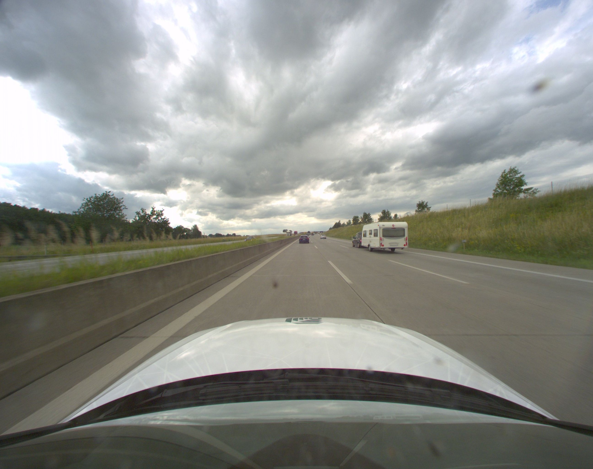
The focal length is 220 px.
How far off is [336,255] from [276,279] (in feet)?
29.3

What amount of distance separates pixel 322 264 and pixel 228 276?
4874 millimetres

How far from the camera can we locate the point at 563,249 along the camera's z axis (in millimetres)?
13215

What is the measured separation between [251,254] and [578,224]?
2132cm

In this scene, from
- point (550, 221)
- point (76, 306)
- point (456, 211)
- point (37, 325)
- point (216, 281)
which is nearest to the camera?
point (37, 325)

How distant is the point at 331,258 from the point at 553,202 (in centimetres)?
2178

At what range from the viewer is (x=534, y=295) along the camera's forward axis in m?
5.32

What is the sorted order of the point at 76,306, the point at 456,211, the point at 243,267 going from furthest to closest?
the point at 456,211 > the point at 243,267 > the point at 76,306

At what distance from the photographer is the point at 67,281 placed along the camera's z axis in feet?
10.4

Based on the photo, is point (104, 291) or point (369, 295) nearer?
point (104, 291)

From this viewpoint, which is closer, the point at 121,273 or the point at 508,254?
the point at 121,273

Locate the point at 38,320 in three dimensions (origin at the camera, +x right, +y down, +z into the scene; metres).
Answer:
(-3.00, 0.98, 2.54)

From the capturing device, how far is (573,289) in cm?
585

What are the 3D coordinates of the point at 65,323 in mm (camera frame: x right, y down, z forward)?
(-3008, 1146, 2840)

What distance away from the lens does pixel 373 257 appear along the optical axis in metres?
14.5

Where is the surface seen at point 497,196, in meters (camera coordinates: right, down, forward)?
(24.92, -4.62, 28.16)

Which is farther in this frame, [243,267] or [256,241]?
[256,241]

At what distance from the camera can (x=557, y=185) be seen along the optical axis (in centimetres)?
2143

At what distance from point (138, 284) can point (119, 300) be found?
473mm

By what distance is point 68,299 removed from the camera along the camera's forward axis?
290 cm

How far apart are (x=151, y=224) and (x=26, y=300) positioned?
177ft

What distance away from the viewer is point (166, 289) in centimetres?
490

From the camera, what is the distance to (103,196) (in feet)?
123
